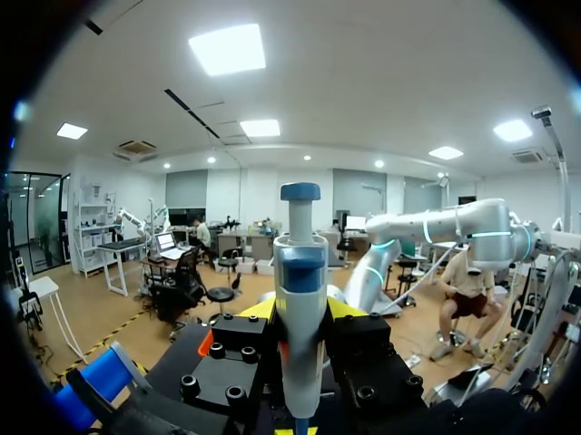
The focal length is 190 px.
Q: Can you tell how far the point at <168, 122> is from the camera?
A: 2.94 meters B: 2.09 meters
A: B
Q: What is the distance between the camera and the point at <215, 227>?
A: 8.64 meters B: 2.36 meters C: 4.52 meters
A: C
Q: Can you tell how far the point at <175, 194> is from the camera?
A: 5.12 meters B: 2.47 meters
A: A
